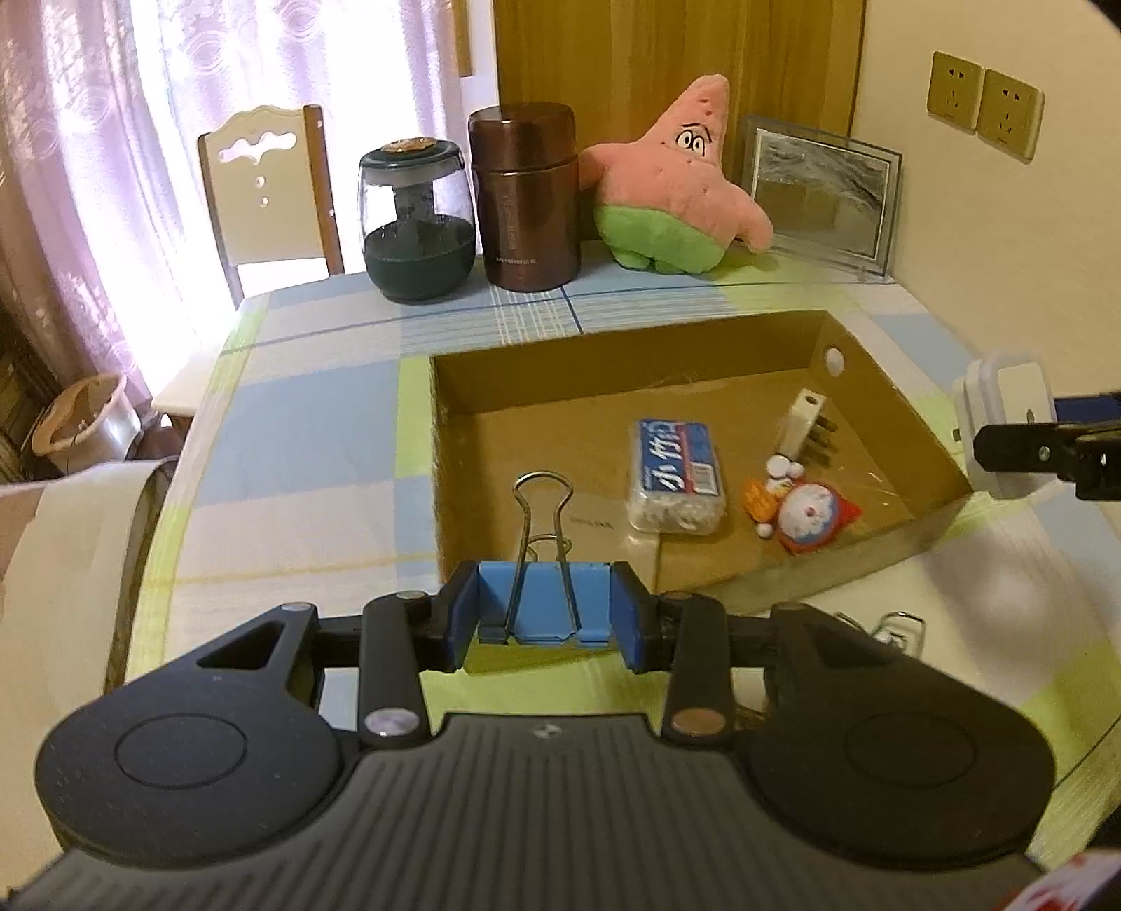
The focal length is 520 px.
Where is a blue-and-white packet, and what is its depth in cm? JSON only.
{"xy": [677, 477], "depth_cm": 31.3}
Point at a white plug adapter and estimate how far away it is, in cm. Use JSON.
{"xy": [803, 421], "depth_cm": 33.7}
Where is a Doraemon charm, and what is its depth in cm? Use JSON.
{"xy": [806, 516], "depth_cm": 28.7}
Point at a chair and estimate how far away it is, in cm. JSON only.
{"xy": [269, 190], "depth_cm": 99.4}
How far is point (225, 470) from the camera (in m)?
0.379
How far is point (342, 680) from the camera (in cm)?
26.2
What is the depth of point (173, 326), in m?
1.359
